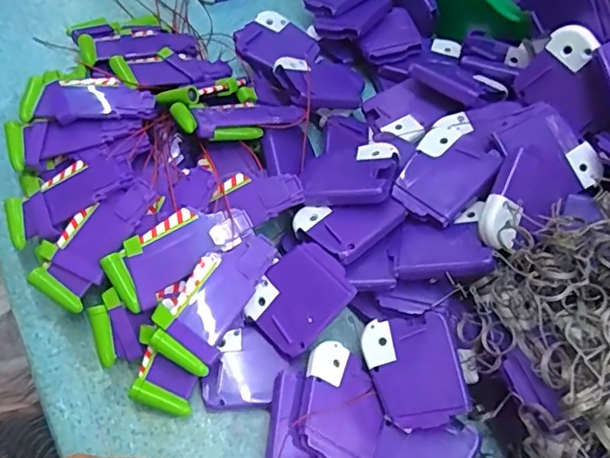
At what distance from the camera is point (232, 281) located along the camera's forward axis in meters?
0.311

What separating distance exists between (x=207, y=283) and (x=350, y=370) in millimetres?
100

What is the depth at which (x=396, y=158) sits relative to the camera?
34.1cm

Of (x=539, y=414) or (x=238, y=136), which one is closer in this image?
(x=539, y=414)

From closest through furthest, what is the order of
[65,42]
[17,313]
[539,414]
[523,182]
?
1. [539,414]
2. [523,182]
3. [17,313]
4. [65,42]

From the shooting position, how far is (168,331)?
29.2 cm

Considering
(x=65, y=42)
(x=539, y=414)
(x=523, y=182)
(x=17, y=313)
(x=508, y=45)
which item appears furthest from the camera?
(x=65, y=42)

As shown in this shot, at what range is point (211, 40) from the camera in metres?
0.446

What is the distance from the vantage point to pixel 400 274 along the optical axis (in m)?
0.316

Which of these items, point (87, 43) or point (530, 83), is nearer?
point (530, 83)

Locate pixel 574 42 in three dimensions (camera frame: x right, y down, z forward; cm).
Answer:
(16.4, -11.4, 32.8)

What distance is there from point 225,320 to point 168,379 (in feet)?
0.161

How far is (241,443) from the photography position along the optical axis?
30.6cm

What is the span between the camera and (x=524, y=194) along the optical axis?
30.2 centimetres

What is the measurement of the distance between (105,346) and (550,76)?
12.77 inches

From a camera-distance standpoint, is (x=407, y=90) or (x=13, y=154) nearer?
(x=13, y=154)

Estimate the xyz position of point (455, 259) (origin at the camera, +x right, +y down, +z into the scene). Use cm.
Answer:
(8.7, 1.7, 30.6)

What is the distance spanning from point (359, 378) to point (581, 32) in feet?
0.817

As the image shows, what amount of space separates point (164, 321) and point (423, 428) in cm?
15.9

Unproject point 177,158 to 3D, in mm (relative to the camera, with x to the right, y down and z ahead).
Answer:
(-90, -50, 363)

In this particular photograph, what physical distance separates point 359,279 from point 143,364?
140 millimetres

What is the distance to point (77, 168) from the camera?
0.330 metres

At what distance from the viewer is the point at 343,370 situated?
1.004ft
